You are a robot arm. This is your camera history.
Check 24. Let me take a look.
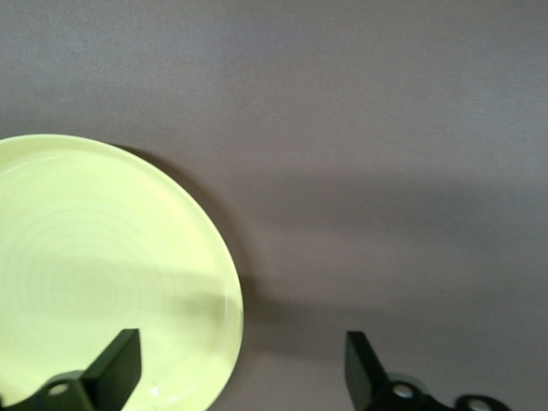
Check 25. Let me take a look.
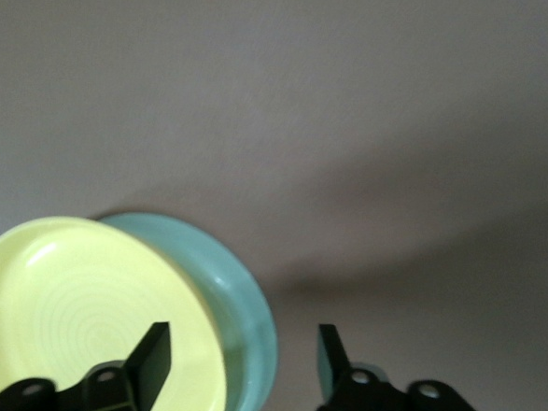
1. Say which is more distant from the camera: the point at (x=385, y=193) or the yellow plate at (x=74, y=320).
yellow plate at (x=74, y=320)
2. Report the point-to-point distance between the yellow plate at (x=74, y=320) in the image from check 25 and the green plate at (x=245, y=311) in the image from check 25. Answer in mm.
130
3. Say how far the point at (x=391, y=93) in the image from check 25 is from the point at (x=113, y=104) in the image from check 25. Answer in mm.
172
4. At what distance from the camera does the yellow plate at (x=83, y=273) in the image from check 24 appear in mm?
198
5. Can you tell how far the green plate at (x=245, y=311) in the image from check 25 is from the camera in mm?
222
